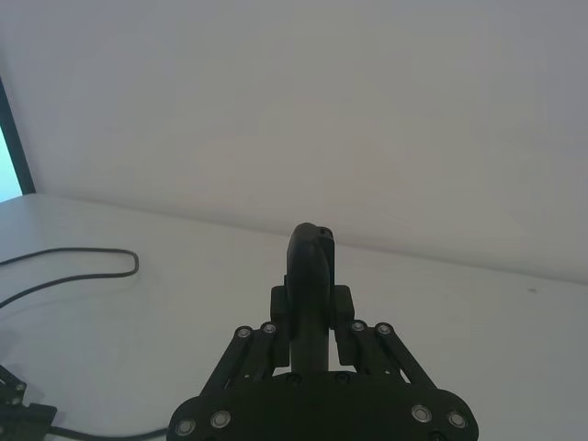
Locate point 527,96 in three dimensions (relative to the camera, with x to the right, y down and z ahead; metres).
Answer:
(0.263, -0.140, 0.405)

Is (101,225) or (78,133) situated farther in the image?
(78,133)

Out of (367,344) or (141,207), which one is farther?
(141,207)

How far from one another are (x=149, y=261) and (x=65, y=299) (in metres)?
0.106

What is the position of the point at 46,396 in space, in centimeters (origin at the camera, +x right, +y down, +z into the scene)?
(-19.8, 14.0, 28.4)

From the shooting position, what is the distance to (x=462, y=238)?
0.497m

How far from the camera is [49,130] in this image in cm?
63.4

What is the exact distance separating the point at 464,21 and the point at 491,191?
0.671 feet

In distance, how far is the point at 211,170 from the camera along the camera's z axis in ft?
1.870

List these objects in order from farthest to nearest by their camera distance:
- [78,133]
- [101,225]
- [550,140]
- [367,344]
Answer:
[78,133]
[101,225]
[550,140]
[367,344]

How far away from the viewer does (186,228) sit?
570 millimetres

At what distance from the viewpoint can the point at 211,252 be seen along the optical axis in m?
0.501

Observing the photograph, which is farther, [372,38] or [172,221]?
[172,221]

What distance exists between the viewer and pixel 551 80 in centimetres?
39.2

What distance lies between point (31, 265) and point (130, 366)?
0.816 ft

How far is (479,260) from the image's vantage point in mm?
502

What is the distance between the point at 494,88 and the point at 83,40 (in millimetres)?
577

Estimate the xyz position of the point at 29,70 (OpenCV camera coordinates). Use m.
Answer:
(-0.440, -0.249, 0.591)

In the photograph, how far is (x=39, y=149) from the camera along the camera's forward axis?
0.660m

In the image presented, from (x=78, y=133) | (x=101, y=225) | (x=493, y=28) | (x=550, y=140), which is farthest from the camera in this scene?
(x=78, y=133)

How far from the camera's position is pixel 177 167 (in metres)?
0.587

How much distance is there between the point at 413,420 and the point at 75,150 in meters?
0.708

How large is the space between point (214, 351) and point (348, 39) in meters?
0.381
